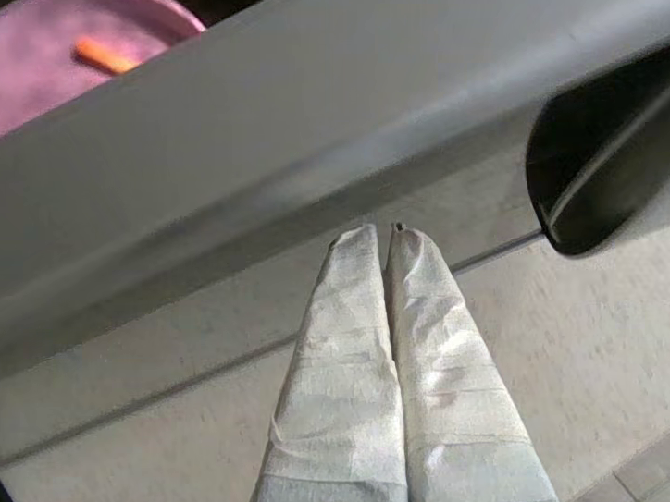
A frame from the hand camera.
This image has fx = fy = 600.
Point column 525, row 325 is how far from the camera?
35.7 cm.

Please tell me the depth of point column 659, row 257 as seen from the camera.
35.0 cm, roughly.

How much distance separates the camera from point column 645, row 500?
Estimated at 34.1 cm.

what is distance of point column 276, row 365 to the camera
Somewhere near 37.0 cm.

